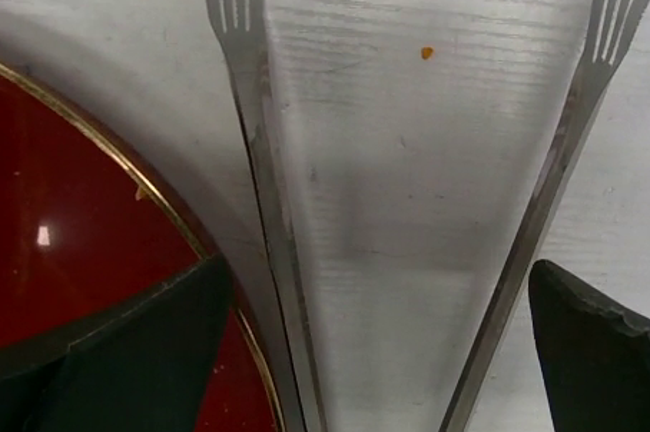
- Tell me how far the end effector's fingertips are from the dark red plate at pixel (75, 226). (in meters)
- I'd put it at 0.107 m.
